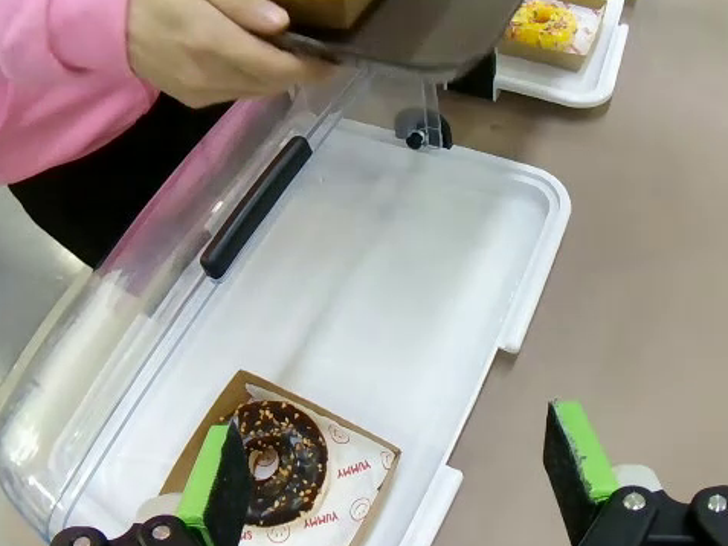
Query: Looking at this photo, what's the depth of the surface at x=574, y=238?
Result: Looks like 47cm.
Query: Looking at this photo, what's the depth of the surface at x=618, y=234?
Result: About 47cm from the camera.
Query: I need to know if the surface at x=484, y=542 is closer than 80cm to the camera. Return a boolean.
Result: true
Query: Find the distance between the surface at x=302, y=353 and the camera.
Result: Looks like 45cm.
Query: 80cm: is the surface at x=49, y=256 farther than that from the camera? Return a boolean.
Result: true
